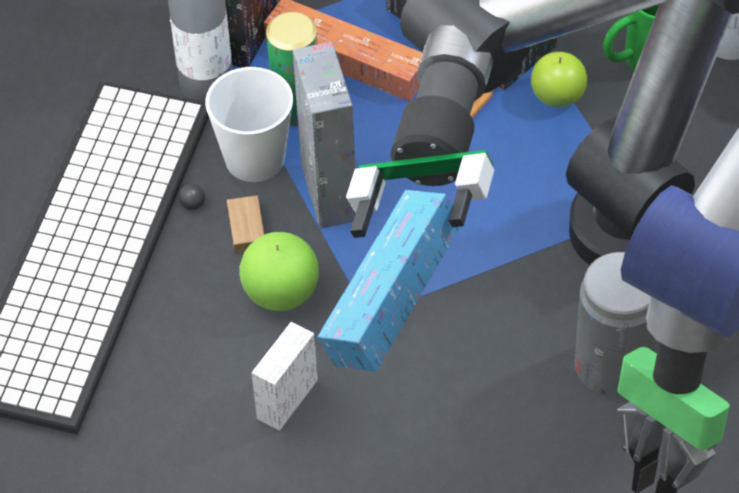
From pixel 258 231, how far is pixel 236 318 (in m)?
0.10

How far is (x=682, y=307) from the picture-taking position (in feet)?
6.59

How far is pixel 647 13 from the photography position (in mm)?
2667

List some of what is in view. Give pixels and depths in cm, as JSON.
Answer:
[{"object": "block", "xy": [245, 222], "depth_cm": 253.0}, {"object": "keyboard", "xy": [91, 251], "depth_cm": 251.4}]

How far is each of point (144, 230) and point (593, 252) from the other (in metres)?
0.47

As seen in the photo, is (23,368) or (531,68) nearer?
(23,368)

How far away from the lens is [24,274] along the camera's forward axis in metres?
2.50

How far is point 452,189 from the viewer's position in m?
2.57

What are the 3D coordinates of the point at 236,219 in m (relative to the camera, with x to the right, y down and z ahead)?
(-0.139, -0.029, 2.532)

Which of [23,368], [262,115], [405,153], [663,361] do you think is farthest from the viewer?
[262,115]

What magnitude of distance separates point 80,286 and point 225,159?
21.6 centimetres

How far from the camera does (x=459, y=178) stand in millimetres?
2206

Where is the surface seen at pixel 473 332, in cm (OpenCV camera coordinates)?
(10.6, 8.8, 246.1)

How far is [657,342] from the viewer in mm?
2448

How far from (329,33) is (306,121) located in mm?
234

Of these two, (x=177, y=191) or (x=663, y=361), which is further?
(x=177, y=191)

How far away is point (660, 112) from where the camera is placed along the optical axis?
235.7cm

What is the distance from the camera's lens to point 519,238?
253.0cm
